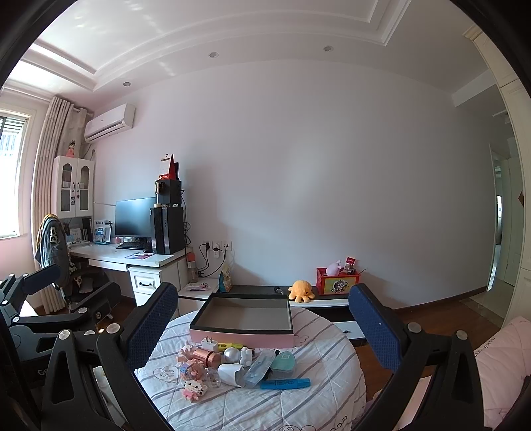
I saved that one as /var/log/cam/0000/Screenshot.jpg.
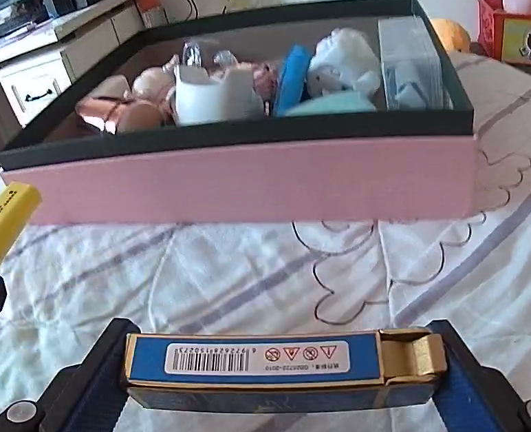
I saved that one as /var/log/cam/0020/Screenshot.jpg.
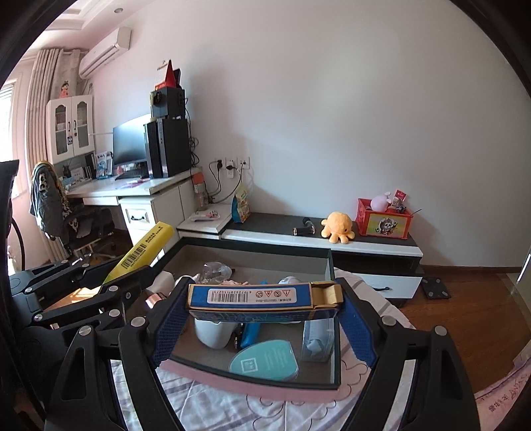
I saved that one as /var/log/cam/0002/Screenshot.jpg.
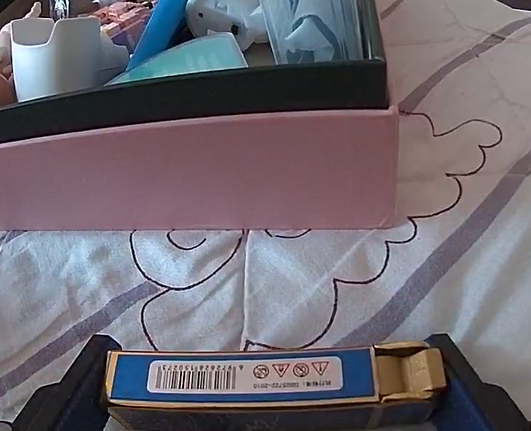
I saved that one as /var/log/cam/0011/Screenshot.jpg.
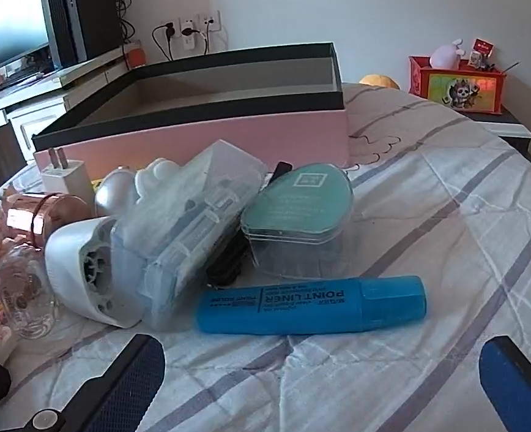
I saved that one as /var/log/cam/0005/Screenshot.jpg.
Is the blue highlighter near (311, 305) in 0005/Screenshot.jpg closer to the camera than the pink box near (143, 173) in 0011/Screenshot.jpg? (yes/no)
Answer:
no
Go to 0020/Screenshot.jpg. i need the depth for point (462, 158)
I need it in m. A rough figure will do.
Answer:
~0.2 m
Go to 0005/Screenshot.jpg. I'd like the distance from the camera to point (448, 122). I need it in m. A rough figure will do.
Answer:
~0.3 m
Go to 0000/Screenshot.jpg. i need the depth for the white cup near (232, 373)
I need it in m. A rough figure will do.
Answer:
~0.3 m
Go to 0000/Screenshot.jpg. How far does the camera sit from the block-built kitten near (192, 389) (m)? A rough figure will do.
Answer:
~0.3 m
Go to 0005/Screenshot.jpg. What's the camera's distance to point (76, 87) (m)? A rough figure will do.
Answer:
~1.1 m
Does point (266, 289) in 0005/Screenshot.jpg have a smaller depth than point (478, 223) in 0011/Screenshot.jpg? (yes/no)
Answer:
no
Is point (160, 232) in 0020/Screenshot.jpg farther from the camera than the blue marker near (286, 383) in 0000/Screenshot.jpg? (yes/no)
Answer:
no
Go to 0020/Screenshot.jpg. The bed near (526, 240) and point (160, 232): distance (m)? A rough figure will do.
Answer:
~0.2 m
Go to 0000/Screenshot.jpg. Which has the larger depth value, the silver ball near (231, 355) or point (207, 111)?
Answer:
point (207, 111)
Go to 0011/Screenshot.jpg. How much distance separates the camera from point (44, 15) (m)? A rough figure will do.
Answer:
~0.3 m
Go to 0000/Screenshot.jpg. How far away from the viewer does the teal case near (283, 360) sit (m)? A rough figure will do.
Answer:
~0.4 m
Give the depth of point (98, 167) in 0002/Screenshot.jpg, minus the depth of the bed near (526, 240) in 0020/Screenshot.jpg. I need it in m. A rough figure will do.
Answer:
1.4 m
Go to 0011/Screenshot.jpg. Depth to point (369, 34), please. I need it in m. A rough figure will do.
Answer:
~0.1 m
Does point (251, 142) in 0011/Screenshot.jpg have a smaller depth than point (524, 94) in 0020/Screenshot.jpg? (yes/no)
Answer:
yes
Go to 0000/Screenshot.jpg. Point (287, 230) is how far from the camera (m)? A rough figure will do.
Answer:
~1.7 m
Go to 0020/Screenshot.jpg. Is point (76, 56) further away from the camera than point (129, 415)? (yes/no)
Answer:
yes
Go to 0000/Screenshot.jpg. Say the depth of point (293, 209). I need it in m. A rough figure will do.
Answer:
~1.7 m
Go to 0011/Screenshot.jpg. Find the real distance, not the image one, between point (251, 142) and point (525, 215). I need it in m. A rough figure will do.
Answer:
~0.1 m
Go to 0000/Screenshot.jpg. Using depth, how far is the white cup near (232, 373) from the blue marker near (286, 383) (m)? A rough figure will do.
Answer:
~0.1 m
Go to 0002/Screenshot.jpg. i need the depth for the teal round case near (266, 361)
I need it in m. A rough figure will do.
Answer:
~0.2 m
